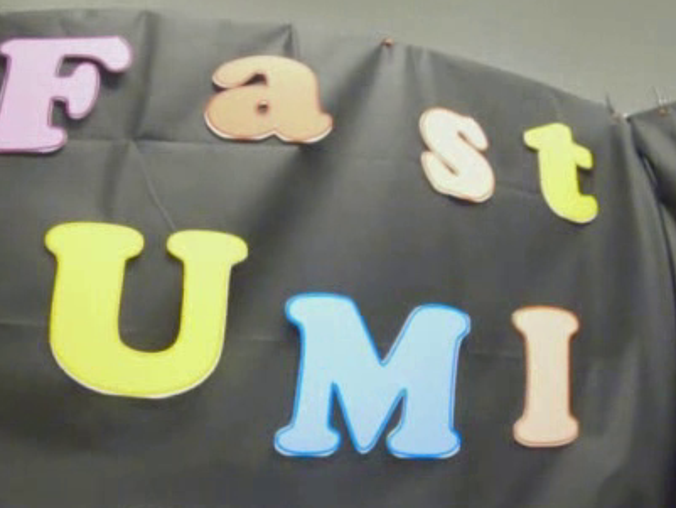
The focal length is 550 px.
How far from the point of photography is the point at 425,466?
0.940 metres

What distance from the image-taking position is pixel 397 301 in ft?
3.360

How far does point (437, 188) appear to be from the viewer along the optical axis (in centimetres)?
112.8

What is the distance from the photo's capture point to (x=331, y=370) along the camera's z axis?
3.088ft

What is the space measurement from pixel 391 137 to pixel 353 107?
10.8 cm

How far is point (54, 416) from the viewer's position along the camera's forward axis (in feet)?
2.436

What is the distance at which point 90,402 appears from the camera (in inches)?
30.49

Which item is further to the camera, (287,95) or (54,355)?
(287,95)

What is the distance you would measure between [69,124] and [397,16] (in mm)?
2223

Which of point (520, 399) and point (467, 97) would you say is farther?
point (467, 97)

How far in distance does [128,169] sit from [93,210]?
4.51 inches

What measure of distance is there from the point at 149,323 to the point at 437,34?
8.328ft

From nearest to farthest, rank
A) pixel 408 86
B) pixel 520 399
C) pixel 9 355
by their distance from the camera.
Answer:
pixel 9 355 < pixel 520 399 < pixel 408 86

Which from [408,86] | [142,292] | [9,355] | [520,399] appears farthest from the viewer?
[408,86]

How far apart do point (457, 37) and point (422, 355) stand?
2.359 m

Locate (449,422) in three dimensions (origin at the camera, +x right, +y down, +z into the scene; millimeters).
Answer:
(229, 343, 975)

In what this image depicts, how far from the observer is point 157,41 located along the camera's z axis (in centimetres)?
107.5

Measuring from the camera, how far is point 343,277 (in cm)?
100.6

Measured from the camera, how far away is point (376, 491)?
0.900 metres

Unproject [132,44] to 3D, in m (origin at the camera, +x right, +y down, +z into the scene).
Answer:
(-0.396, -0.544, 1.052)

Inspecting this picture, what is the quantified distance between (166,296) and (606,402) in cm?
97.9

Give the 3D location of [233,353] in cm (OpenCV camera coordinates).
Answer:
(-17.8, 19.4, 89.7)

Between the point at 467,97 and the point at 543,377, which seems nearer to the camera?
the point at 543,377
